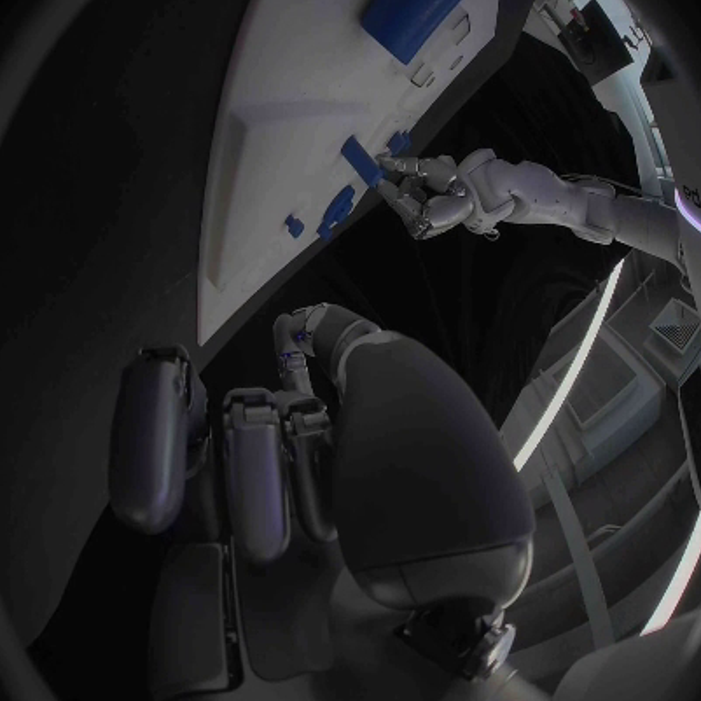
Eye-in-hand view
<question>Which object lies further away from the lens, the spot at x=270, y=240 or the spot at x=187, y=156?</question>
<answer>the spot at x=270, y=240</answer>
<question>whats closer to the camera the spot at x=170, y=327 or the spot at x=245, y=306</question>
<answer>the spot at x=170, y=327</answer>
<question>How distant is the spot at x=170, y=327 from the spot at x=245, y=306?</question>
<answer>6.8 inches</answer>
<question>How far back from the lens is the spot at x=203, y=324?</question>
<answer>7.8 inches</answer>
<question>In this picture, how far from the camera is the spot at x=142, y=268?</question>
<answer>3.7 inches</answer>
